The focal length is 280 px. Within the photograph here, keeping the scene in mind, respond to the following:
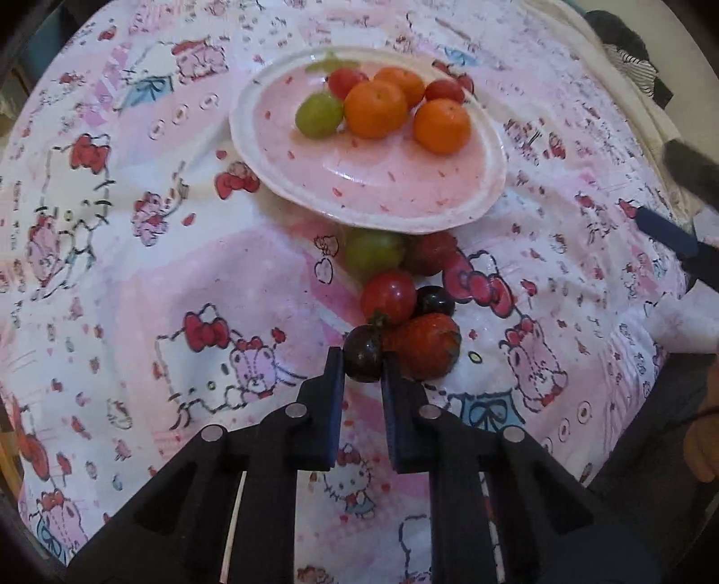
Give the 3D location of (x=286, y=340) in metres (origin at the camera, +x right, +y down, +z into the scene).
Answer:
(-0.038, 0.026, 0.135)

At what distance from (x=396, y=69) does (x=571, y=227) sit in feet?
0.636

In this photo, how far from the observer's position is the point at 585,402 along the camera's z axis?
0.141 m

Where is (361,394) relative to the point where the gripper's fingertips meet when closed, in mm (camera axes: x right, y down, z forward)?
(1, 19, 3)

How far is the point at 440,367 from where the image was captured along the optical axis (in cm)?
12.3

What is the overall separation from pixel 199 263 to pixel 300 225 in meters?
0.057

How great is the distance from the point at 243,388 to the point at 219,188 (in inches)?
4.32

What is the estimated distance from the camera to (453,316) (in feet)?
0.520

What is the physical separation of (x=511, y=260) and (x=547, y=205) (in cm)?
7.2

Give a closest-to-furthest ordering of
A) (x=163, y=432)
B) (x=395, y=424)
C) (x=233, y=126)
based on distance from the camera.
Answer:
(x=395, y=424) → (x=163, y=432) → (x=233, y=126)

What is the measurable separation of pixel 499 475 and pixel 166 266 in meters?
0.164

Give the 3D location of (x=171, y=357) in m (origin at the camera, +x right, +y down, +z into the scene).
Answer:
(-0.093, 0.034, 0.110)

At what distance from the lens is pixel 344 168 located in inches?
6.65

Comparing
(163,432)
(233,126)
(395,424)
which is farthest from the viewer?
(233,126)

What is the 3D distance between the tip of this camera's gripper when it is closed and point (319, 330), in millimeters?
27

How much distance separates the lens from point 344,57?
18.1 centimetres

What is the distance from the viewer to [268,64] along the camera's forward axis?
15.2 cm

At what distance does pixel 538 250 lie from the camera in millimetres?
181

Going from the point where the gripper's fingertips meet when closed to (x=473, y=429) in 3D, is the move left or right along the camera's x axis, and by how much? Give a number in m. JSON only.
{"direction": "right", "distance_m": 0.034}

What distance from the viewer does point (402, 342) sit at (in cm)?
13.0

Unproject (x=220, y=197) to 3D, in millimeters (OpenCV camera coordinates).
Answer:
(-79, -51, 135)

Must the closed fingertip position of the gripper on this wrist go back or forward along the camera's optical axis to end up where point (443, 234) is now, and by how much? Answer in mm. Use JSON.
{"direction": "forward", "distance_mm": 19}

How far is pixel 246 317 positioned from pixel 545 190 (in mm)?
241

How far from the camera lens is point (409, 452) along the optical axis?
67mm

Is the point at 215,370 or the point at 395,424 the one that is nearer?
the point at 395,424

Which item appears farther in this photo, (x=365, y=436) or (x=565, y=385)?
(x=565, y=385)

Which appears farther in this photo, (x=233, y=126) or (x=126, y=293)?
(x=233, y=126)
